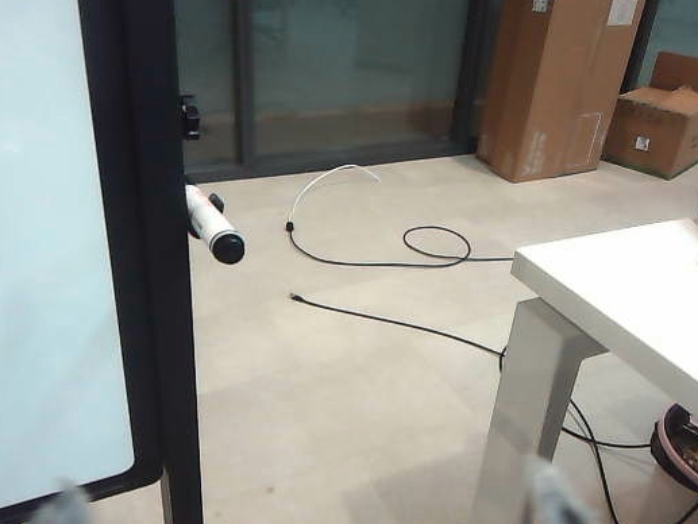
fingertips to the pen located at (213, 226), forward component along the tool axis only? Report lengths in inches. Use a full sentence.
Depth-wise, along the approach, the pen located at (213, 226) lies in front of the fingers by 7.6 in.
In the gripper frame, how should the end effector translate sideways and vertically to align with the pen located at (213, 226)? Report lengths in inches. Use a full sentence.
It's 2.7 in to the left and 2.3 in down in the gripper's frame.
